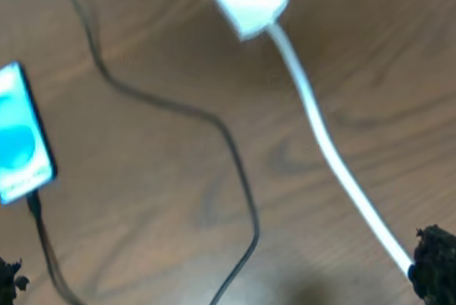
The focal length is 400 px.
[INFO] lateral correction for the phone seen at <10, 128>: left
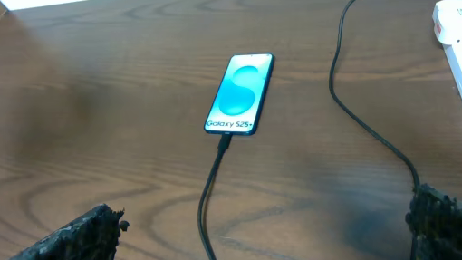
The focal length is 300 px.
[INFO] lateral correction for the phone seen at <239, 99>: left
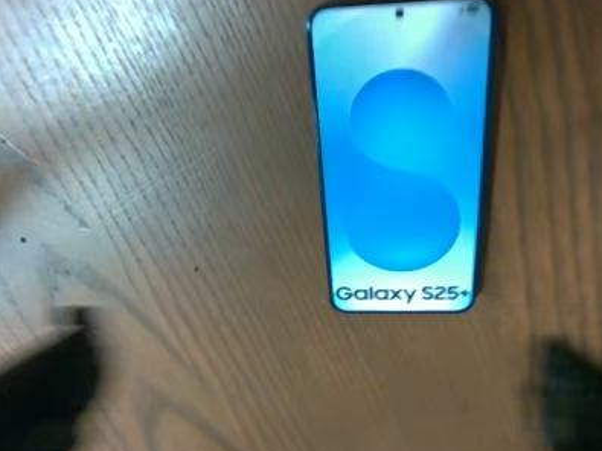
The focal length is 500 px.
[INFO] lateral correction for the phone seen at <398, 52>: right
